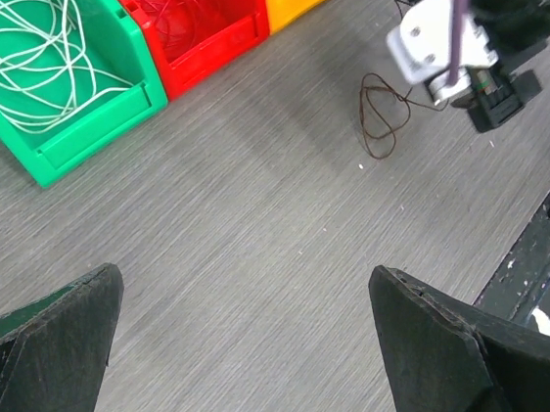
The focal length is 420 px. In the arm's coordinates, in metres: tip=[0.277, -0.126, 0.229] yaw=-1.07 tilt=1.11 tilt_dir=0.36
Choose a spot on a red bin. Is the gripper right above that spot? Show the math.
Red bin: pixel (204, 22)
Where the gripper would land: (179, 298)
Error right in the image ≈ 0.011 m
Error up in the image ≈ 0.262 m
Image right, in the arm's axes = (cos(yaw), sin(yaw)) = (cos(-1.07), sin(-1.07)) = (0.480, -0.877)
Image up, in the arm's axes = (-sin(yaw), cos(yaw)) = (0.877, 0.480)
Move = error right · image right + error up · image up = 0.011 · (0.480, -0.877) + 0.262 · (0.877, 0.480) = (0.235, 0.116) m
Goal = tip + move = (0.277, -0.126) + (0.235, 0.116) = (0.512, -0.010) m
Length of the move = √(0.235² + 0.116²) = 0.262 m
Lined up (within 0.02 m)? 0.262 ≥ 0.02, so no
